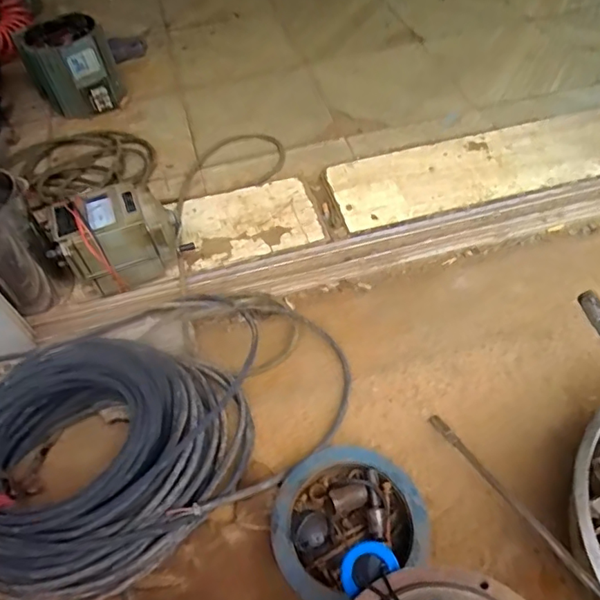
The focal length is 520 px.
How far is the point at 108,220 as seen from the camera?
790 millimetres

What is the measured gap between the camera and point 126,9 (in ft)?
4.290

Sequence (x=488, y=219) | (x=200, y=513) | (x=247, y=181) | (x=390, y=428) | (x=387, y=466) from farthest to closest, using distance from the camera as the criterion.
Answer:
(x=247, y=181) → (x=488, y=219) → (x=390, y=428) → (x=387, y=466) → (x=200, y=513)

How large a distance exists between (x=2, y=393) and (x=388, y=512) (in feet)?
1.461

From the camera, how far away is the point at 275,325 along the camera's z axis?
0.792 metres

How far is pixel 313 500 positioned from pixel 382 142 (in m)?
0.738

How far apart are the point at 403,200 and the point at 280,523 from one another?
1.995ft

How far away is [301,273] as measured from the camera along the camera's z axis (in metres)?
0.833

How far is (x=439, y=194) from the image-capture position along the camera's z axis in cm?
93.4

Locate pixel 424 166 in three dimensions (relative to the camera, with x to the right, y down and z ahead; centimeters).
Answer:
(23.7, -25.4, 98.2)

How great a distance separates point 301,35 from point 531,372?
38.44 inches

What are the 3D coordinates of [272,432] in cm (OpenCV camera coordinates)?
(-3.4, 16.1, 62.9)

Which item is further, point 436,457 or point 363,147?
point 363,147

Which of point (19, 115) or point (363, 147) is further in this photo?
point (19, 115)

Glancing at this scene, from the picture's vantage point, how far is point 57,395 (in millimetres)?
625

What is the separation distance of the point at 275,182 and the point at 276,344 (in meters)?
0.364

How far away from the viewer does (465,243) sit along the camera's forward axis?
856 mm

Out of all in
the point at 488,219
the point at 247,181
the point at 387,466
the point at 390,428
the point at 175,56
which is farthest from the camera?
the point at 175,56

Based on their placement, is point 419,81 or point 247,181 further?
point 419,81

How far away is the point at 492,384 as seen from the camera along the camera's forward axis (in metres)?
0.648

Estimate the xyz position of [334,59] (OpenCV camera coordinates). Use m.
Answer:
(0.079, -0.554, 1.189)

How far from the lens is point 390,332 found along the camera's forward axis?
2.379ft

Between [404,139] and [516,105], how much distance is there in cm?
28.2
